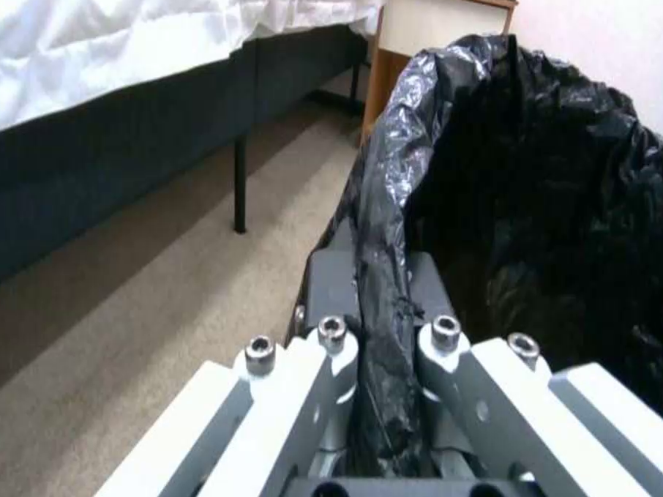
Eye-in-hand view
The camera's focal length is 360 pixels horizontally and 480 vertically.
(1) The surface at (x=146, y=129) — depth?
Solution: 17.4 in
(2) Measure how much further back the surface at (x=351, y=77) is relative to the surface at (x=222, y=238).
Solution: 31.9 in
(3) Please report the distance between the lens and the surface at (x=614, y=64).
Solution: 50.3 in
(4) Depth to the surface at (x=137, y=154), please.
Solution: 17.3 in
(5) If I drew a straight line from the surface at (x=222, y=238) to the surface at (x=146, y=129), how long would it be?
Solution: 13.9 in
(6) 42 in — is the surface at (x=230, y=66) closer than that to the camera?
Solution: yep
